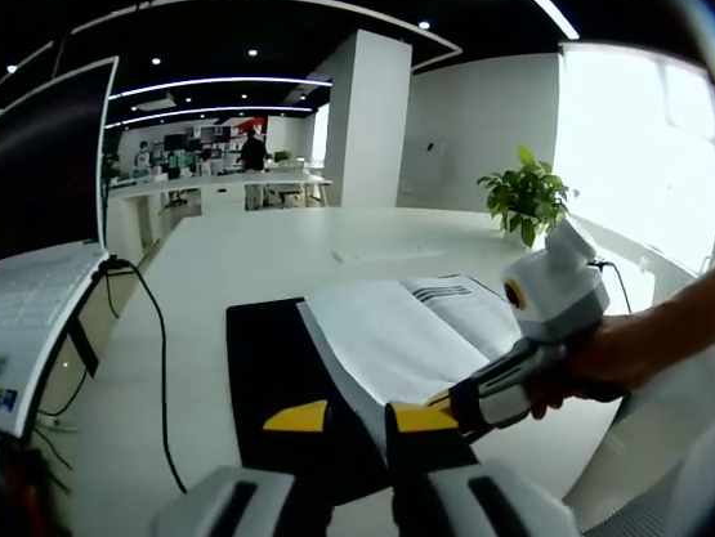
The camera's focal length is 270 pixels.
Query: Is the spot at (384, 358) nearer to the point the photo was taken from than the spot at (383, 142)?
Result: yep
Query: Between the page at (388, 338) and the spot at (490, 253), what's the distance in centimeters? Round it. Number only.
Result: 59
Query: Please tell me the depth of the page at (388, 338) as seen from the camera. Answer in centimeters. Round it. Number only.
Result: 35
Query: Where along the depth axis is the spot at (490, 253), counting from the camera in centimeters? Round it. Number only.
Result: 78
